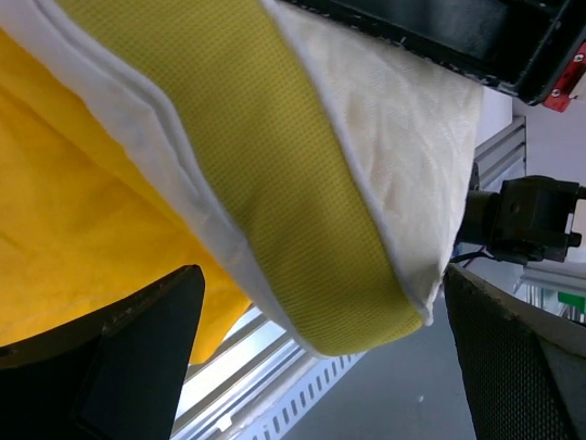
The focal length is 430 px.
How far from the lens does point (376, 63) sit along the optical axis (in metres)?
0.128

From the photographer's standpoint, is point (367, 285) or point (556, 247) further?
point (556, 247)

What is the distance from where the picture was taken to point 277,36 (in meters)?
0.113

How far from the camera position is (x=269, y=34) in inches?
4.44

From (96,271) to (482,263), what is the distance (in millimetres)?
549

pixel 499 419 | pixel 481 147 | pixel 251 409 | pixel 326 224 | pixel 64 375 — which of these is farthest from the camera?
pixel 481 147

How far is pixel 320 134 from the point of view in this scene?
11.8 cm

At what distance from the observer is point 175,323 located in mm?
127

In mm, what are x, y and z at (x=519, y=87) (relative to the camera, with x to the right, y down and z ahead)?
(69, -40, 126)

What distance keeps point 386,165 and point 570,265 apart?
2.446ft

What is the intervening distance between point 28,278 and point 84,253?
0.026 meters

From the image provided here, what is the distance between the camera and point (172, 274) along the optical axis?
5.57 inches

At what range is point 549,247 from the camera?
38.8cm

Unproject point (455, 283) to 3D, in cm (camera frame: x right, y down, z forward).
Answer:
(5.2, 2.0, 13.5)

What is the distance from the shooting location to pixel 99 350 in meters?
0.086

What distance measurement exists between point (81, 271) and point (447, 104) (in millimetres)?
188

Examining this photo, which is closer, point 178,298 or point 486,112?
point 178,298

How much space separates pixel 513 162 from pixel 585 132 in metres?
0.109

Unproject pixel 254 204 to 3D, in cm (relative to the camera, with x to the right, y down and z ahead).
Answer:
(-1.1, -0.5, 12.6)

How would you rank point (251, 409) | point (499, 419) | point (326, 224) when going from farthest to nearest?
point (251, 409), point (326, 224), point (499, 419)

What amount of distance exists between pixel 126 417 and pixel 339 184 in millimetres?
78

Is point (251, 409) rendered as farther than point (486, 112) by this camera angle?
No

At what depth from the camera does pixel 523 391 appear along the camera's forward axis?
0.288 feet
